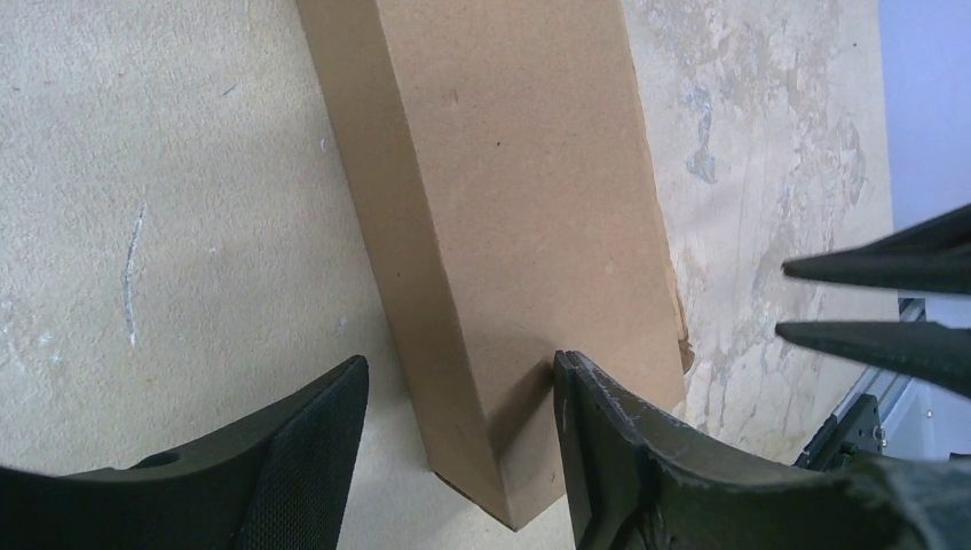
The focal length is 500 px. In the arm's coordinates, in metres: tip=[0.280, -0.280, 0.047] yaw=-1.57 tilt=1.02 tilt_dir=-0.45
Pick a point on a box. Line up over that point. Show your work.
Box: pixel (483, 102)
Going straight down, the gripper lands at: (467, 359)
Gap right in the image ≈ -0.007 m, ignoring height (the point only appears right of the landing spot because of the viewpoint)
Gap up in the image ≈ 0.071 m
Image right, in the arm's axes = (cos(yaw), sin(yaw)) = (cos(-1.57), sin(-1.57)) = (0.001, -1.000)
Image up, in the arm's axes = (-sin(yaw), cos(yaw)) = (1.000, 0.001)
Move = gap right × image right + gap up × image up = -0.007 × (0.001, -1.000) + 0.071 × (1.000, 0.001) = (0.071, 0.007) m
Target = tip + move = (0.280, -0.280) + (0.071, 0.007) = (0.351, -0.273) m
Distance to move = √(0.071² + 0.007²) = 0.071 m
Lined up before moving (within 0.02 m)? 0.071 ≥ 0.02, so no
